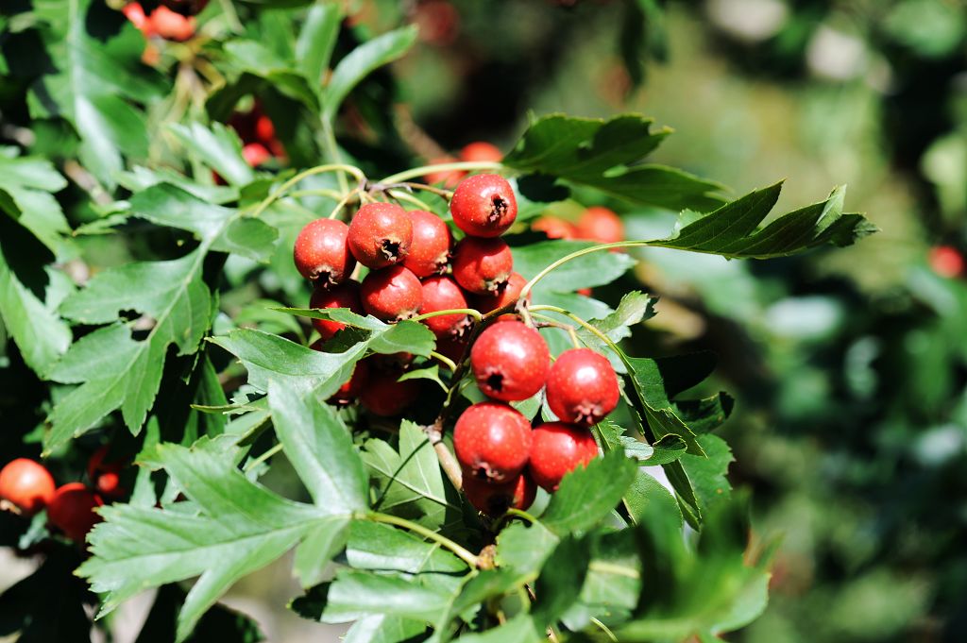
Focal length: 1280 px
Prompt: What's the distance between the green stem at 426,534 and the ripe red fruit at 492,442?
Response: 1.7 cm

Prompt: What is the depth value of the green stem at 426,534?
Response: 17.8 cm

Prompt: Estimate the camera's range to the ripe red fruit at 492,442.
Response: 17.3 cm

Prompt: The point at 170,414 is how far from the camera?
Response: 20.9 cm

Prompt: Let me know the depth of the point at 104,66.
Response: 24.4 cm

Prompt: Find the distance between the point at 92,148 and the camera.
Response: 24.0 cm

